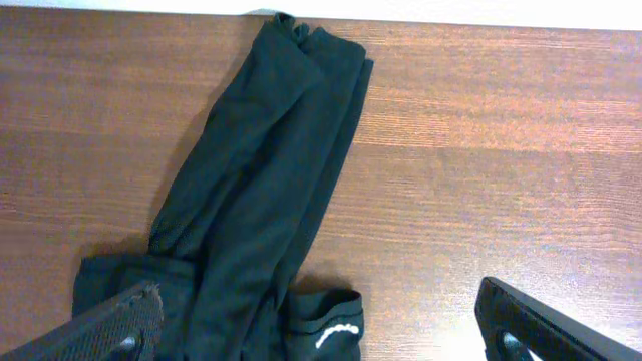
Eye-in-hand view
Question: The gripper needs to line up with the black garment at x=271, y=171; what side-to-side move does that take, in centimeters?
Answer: 5.1 cm to the left

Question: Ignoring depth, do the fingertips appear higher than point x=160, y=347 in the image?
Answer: Yes

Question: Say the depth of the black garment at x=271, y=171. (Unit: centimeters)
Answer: Approx. 33.3 cm

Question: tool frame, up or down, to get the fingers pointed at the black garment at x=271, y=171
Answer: Down

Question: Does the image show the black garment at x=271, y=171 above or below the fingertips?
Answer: Above

